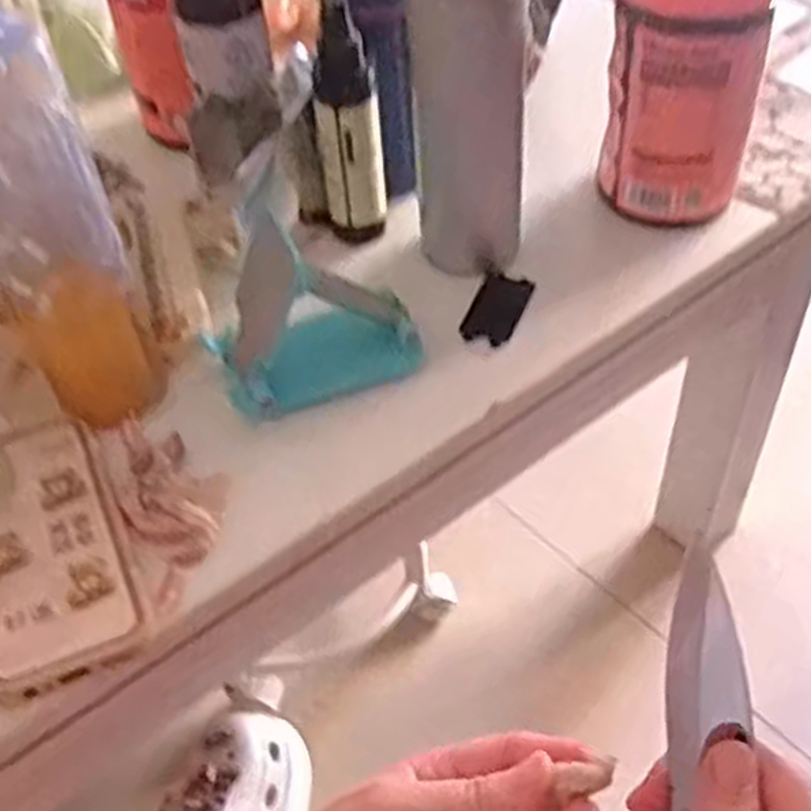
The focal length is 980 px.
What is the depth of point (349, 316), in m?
0.508
